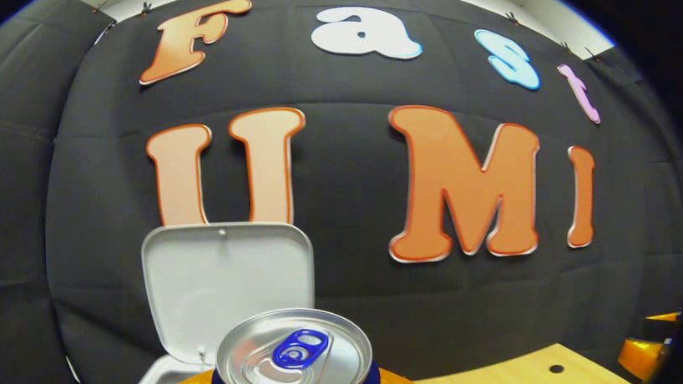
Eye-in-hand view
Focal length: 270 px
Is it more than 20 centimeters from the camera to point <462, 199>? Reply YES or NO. YES.
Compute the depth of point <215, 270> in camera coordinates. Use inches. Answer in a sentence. Looking through the camera, point <215, 270> is about 10.7 inches away.
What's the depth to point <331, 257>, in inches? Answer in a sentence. From the lens, point <331, 257> is about 18.2 inches away.
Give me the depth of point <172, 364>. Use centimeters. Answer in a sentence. Along the camera's viewing axis, point <172, 364> is 22.5 centimeters out.
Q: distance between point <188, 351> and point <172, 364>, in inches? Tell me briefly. Straight-line distance, point <188, 351> to point <172, 364>: 1.3 inches.
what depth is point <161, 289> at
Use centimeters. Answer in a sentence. Point <161, 289> lies at roughly 24.4 centimeters from the camera.
